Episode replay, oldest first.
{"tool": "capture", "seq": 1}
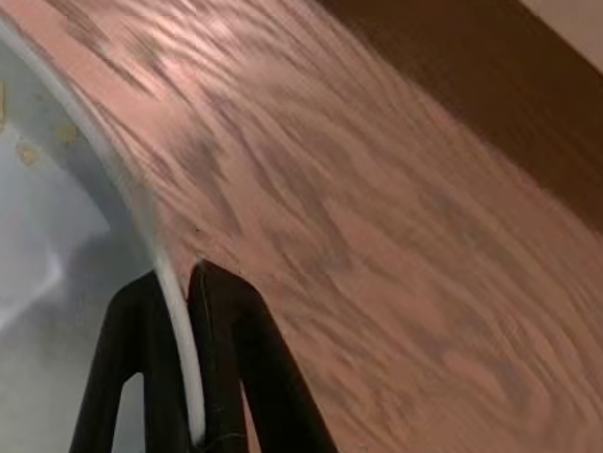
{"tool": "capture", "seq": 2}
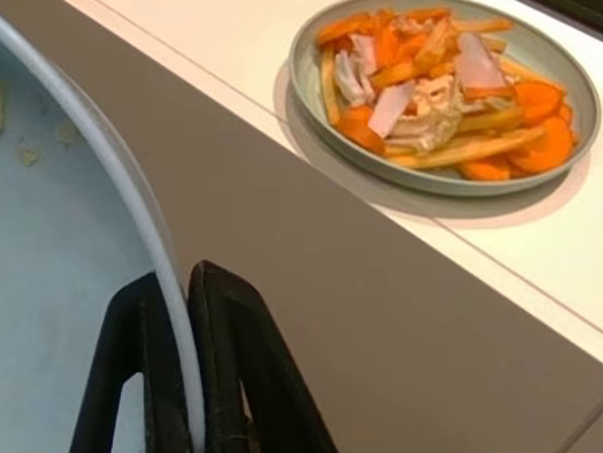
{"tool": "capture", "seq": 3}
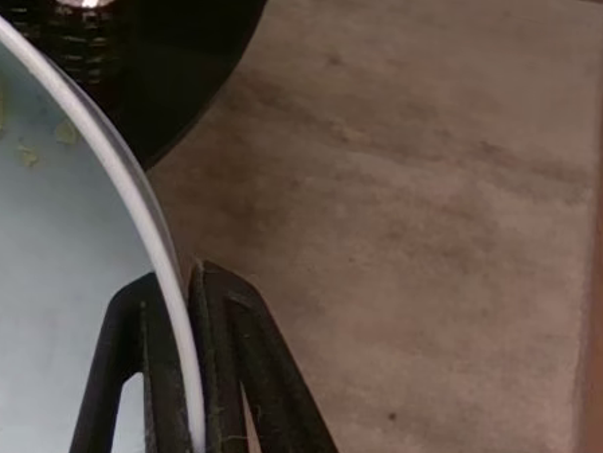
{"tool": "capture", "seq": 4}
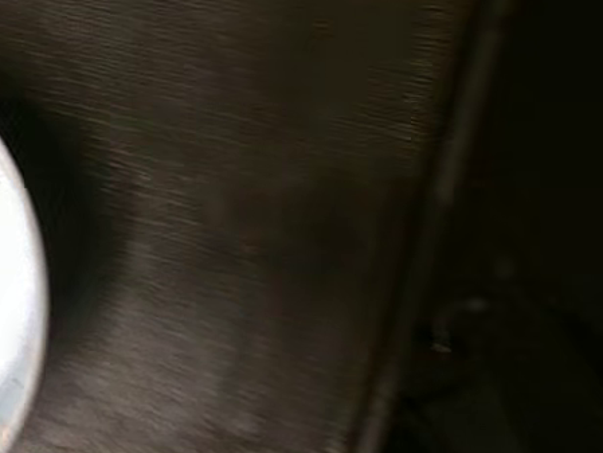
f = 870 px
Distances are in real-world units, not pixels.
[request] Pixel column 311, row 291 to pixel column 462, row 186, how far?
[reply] Roughly 0.045 m
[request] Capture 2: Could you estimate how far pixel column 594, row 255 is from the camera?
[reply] Roughly 0.563 m
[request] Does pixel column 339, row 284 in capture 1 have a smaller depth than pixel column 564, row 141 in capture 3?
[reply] Yes
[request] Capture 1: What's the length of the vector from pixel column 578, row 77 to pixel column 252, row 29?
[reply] Roughly 0.238 m
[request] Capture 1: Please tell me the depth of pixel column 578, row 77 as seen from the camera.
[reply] Roughly 0.689 m
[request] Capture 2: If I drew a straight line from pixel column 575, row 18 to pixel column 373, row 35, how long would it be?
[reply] Roughly 0.190 m
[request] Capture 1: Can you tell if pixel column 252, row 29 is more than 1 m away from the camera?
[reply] No
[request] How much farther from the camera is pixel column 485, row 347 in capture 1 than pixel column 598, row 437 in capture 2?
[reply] 0.163 m
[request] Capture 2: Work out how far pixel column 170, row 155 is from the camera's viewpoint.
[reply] Roughly 0.666 m
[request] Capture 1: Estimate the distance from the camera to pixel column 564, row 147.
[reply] Roughly 0.694 m
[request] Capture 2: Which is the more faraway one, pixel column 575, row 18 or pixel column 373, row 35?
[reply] Pixel column 575, row 18
